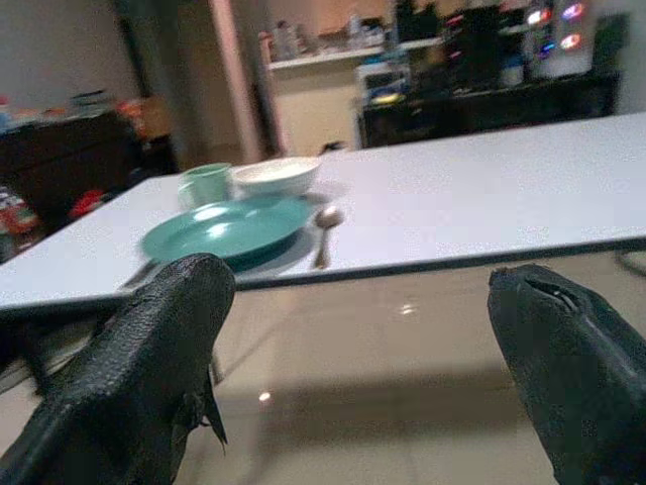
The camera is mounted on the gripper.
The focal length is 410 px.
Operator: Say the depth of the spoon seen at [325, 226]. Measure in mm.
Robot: 597 mm
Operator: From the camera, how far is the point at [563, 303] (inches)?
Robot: 3 in
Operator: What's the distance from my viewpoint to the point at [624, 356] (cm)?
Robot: 6 cm
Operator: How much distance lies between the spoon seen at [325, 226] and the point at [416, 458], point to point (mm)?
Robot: 671 mm
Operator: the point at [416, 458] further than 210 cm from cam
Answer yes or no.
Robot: no
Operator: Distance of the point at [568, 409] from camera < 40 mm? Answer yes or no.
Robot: no
